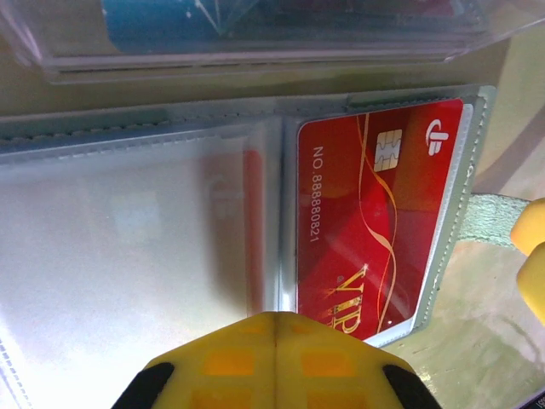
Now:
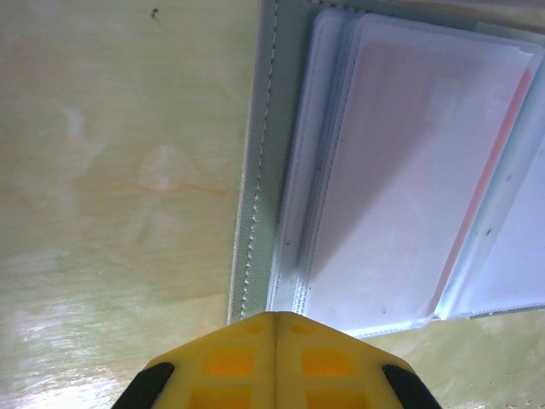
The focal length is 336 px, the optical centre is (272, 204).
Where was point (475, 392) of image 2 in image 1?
out of view
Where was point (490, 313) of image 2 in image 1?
hidden
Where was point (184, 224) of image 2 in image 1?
out of view
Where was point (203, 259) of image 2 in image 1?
out of view
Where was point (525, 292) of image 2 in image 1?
hidden
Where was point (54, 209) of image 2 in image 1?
out of view
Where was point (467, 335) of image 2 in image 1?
hidden
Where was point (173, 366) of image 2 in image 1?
on the gripper
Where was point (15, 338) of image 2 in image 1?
out of view
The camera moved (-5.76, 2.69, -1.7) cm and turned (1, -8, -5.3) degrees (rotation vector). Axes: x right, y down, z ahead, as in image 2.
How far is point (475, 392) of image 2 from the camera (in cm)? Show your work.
In image 1: out of view, so can't triangulate
Depth ≈ 18.0 cm
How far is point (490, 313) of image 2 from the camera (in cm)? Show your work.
In image 1: hidden, so can't triangulate
Depth ≈ 14.3 cm
